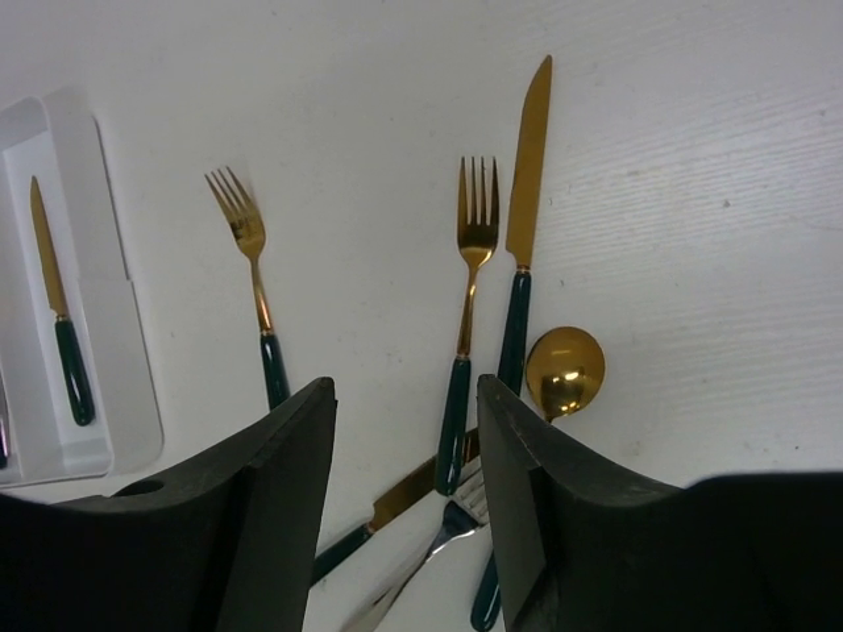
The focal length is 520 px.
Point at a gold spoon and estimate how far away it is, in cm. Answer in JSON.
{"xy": [567, 362], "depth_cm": 27.8}
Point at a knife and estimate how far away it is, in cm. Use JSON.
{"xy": [77, 385], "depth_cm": 38.6}
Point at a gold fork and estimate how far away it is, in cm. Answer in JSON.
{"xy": [476, 223], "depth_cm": 29.3}
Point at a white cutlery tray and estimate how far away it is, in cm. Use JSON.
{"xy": [62, 450], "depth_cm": 40.7}
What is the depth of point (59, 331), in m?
0.390
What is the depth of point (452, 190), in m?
0.297
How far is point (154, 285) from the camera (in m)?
0.373
